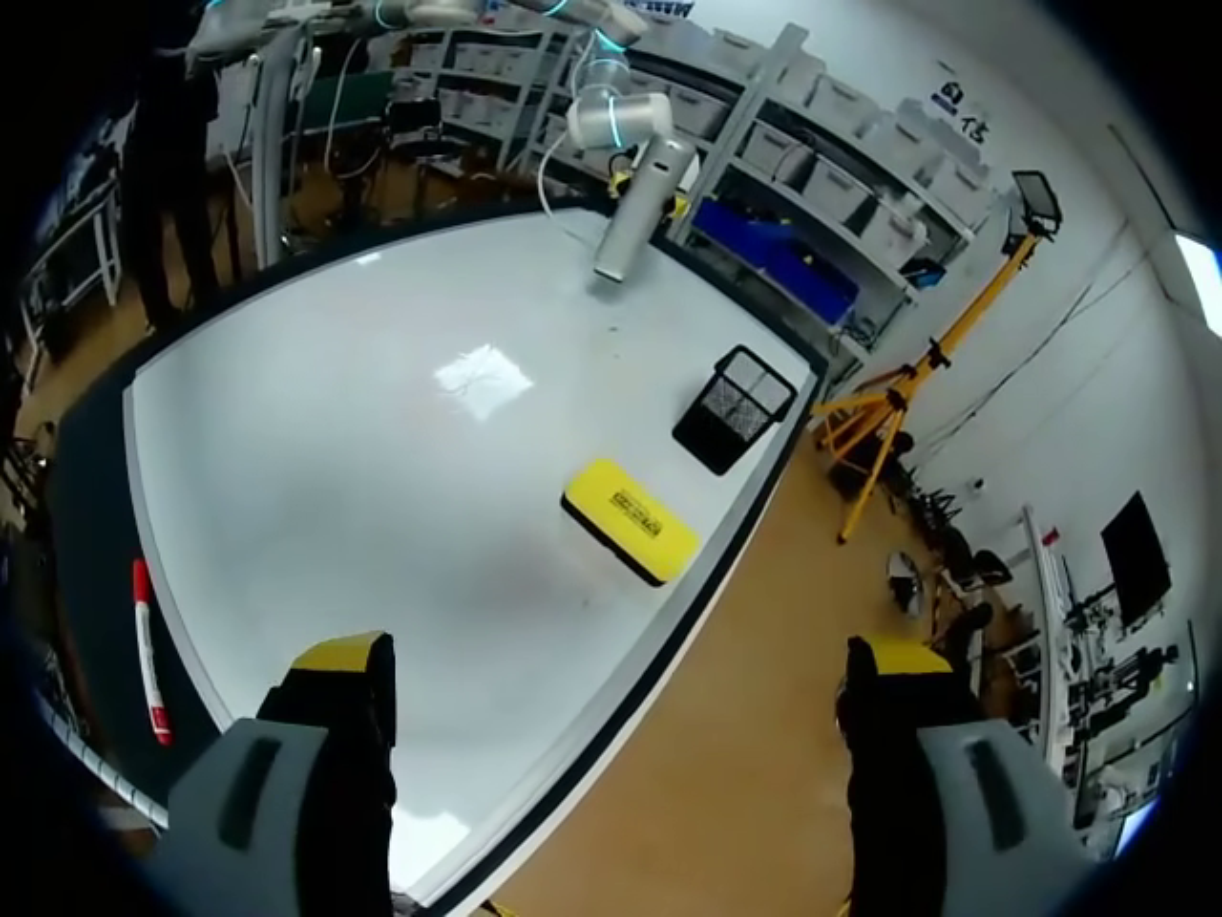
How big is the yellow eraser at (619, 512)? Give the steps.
True span ~ 10.6 cm
Opposite edges: (578, 476), (682, 567)
Apparent span = sqrt((682 - 578)**2 + (567 - 476)**2) = 138 px
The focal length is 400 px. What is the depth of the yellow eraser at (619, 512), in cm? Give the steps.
Distance from the camera = focal length * true span / apparent span = 400 * 10.6 / 138 = 30.7 cm
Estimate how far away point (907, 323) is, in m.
1.703
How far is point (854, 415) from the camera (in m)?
1.772
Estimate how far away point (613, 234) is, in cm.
39.9
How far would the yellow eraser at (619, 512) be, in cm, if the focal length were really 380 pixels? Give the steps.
Distance from the camera = focal length * true span / apparent span = 380 * 10.6 / 138 = 29.2 cm
